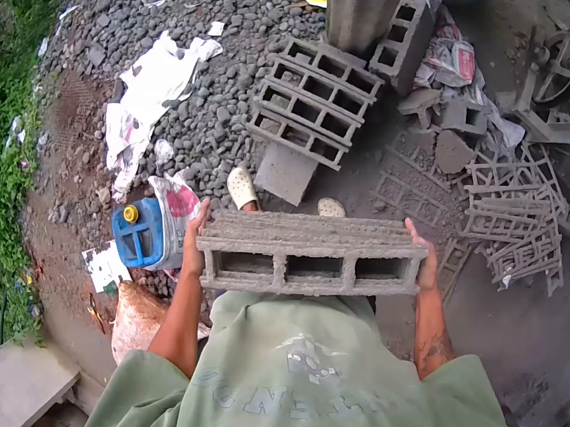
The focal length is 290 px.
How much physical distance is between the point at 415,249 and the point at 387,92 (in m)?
0.803

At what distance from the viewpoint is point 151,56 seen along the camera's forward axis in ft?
4.322

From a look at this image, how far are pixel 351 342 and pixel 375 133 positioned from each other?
3.104 ft

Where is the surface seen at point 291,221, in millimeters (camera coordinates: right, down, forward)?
(12, 15, 548)

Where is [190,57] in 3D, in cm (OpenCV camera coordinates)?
(-48.6, -80.7, 128.8)

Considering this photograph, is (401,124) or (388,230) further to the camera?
(401,124)

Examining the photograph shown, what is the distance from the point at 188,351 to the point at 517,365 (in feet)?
6.613

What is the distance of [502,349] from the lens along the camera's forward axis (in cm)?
128.6

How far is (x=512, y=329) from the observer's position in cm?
118.6

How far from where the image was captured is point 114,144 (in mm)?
1384

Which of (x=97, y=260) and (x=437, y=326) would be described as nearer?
(x=437, y=326)

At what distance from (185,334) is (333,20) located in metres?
1.034

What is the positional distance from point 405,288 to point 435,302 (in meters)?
0.075

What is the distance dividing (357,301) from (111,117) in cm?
158.5

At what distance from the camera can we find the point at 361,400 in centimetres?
22.4

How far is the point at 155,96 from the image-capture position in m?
1.319

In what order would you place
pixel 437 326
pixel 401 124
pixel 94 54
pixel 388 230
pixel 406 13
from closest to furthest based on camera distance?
1. pixel 437 326
2. pixel 388 230
3. pixel 406 13
4. pixel 401 124
5. pixel 94 54

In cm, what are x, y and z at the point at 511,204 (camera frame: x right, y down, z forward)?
(88.9, -3.8, 88.4)

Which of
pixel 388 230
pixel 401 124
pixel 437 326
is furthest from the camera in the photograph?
pixel 401 124

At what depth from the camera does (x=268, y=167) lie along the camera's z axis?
3.734 ft

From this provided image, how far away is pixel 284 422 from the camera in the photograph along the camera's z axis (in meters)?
0.189

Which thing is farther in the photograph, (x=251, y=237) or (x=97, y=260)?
(x=97, y=260)

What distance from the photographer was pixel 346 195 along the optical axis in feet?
4.058
